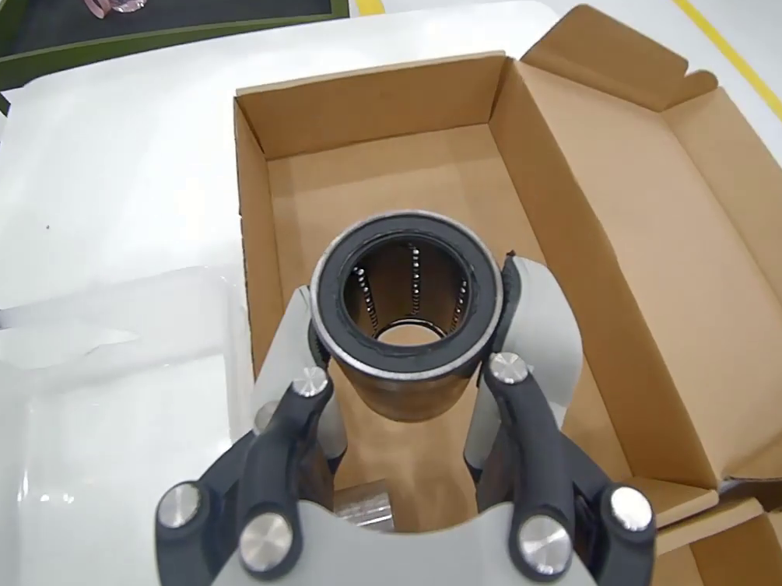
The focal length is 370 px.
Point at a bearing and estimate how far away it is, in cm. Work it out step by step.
Position in the image: (405, 356)
Endpoints: (337, 362), (490, 254)
Apparent span = √((490 − 337)² + (362 − 254)²) = 187 px
Physical span ≈ 5.4 cm
Depth = focal length × physical span ÷ apparent span = 370 × 5.4 ÷ 187 = 10.7 cm
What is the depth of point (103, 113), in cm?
33.0
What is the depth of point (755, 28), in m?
1.36
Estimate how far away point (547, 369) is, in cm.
9.9
